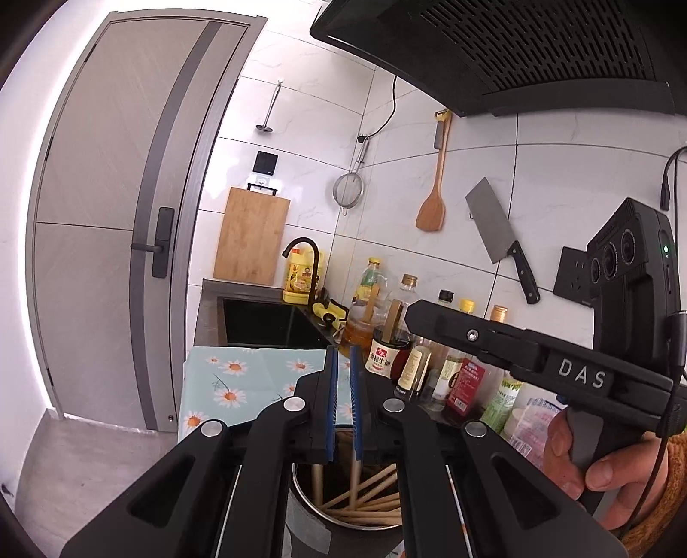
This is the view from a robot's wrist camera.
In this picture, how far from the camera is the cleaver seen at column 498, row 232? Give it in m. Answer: 0.479
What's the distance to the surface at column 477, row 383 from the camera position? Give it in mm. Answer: 435
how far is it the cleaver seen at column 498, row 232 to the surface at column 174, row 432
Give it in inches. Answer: 65.8
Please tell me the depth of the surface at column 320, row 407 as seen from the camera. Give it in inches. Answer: 3.2
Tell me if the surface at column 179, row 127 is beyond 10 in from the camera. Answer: Yes.
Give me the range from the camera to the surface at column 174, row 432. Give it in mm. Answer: 1079
